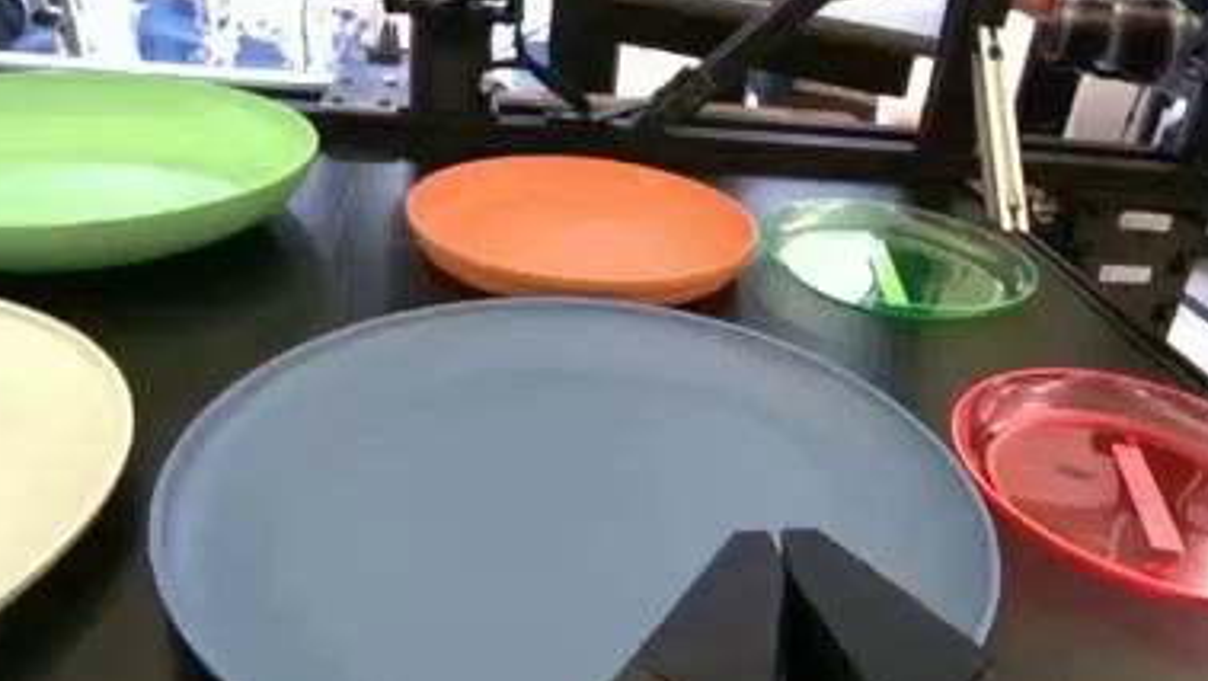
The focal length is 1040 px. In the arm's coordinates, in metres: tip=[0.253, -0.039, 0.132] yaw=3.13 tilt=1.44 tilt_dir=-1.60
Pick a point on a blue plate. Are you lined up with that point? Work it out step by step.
Blue plate: pixel (541, 509)
Where the gripper would land if it went straight down: below the picture
Gap right in the picture ~ -0.038 m
Gap up in the picture ~ 0.203 m
Picture right, in the arm's axes = (cos(yaw), sin(yaw)) = (cos(3.13), sin(3.13)) = (-1.000, 0.012)
Picture up, in the arm's axes = (-sin(yaw), cos(yaw)) = (-0.012, -1.000)
Move = gap right * picture right + gap up * picture up = -0.038 * (-1.000, 0.012) + 0.203 * (-0.012, -1.000) = (0.036, -0.203) m
Goal = tip + move = (0.253, -0.039) + (0.036, -0.203) = (0.289, -0.242) m
Length of the move = sqrt(0.036**2 + (-0.203)**2) = 0.206 m
Lined up (within 0.02 m)? 0.206 >= 0.02, so no
